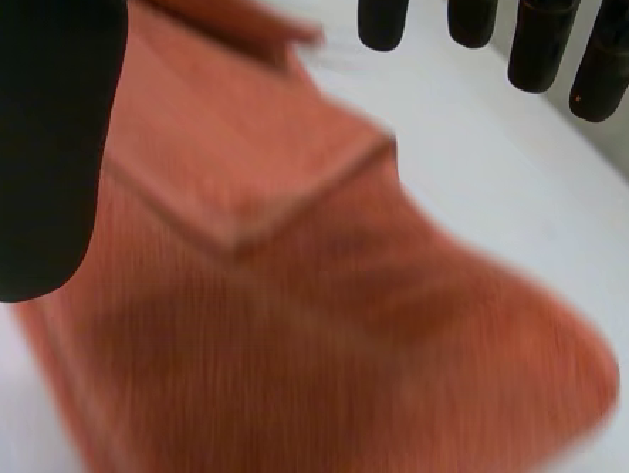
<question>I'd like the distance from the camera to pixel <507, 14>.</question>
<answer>Roughly 68.6 cm.</answer>
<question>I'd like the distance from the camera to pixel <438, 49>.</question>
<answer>Roughly 60.7 cm.</answer>
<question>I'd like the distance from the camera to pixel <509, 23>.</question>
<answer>Roughly 68.5 cm.</answer>
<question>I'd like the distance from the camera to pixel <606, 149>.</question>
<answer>Roughly 61.1 cm.</answer>
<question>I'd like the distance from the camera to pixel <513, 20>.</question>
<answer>Roughly 67.9 cm.</answer>
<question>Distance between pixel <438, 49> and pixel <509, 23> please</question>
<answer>About 14.7 cm.</answer>
